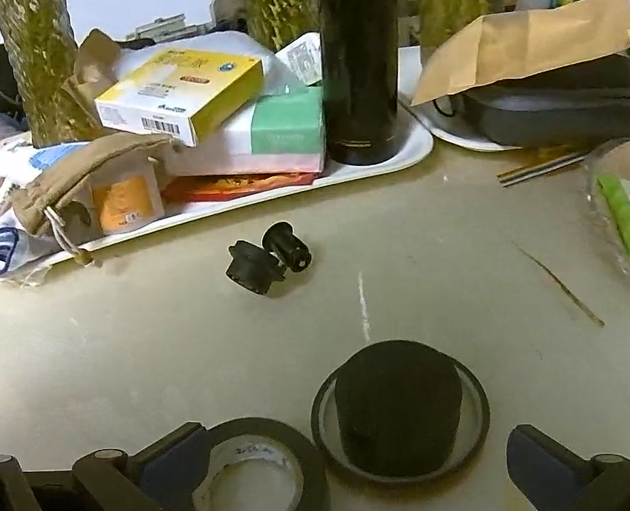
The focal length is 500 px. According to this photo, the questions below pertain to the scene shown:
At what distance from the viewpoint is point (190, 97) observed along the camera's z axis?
0.374 metres

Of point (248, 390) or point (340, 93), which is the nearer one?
point (248, 390)

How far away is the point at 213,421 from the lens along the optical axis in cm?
26.2

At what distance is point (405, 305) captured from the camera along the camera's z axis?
31.3 cm

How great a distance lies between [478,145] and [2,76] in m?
0.708

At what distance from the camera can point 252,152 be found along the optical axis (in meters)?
0.405

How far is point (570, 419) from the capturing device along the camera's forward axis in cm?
23.3

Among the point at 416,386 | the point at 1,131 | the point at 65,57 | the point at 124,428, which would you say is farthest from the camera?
the point at 1,131

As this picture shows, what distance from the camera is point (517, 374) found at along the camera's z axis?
261 mm

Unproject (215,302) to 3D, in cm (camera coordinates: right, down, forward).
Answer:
(-6.7, 3.1, 33.4)

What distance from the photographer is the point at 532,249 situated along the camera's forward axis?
34.0cm

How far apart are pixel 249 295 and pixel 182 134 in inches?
5.37

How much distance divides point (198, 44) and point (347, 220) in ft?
0.800

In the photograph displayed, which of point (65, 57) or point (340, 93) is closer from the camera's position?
point (340, 93)

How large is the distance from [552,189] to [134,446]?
373 millimetres

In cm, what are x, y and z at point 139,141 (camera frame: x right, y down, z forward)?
(-12.9, -8.5, 35.0)

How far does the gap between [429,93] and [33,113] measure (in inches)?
16.08

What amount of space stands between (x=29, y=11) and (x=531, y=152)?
51.6cm

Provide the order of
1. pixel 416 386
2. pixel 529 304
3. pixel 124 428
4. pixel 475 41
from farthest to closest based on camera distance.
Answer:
pixel 475 41
pixel 529 304
pixel 124 428
pixel 416 386

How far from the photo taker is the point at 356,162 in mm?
436

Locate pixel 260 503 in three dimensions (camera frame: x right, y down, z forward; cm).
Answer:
(-2.9, 11.9, 22.2)

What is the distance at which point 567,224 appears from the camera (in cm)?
35.8

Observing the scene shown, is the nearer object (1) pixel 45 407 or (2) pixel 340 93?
(1) pixel 45 407
